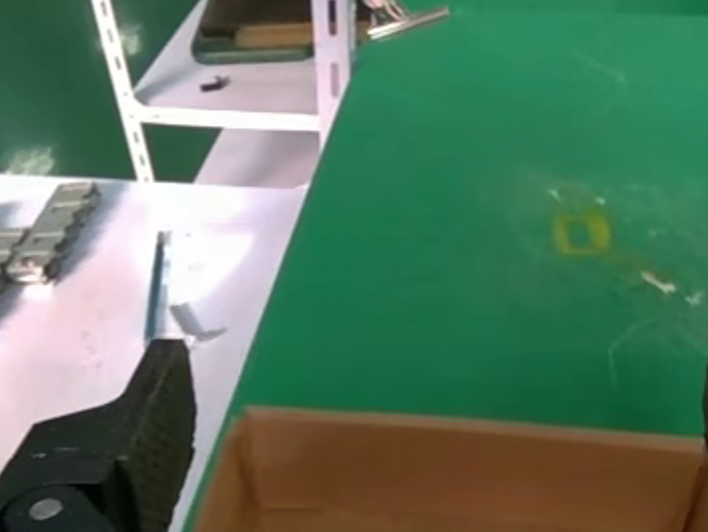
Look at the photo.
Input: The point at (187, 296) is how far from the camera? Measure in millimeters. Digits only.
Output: 662
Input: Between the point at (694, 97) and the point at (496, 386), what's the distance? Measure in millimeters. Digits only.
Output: 314
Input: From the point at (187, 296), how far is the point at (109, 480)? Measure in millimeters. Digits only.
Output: 550
